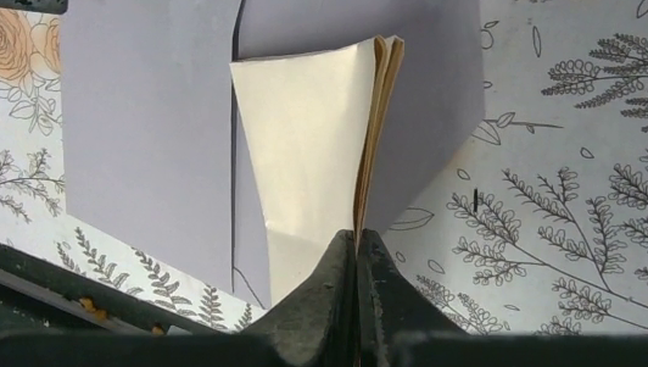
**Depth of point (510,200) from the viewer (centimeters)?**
16.5 cm.

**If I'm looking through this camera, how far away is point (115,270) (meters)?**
0.261 m.

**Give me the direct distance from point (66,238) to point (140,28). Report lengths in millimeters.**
122 mm.

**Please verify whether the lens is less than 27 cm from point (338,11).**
Yes.

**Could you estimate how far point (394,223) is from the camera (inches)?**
7.3 in.

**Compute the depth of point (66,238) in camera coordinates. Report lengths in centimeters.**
26.8 cm.

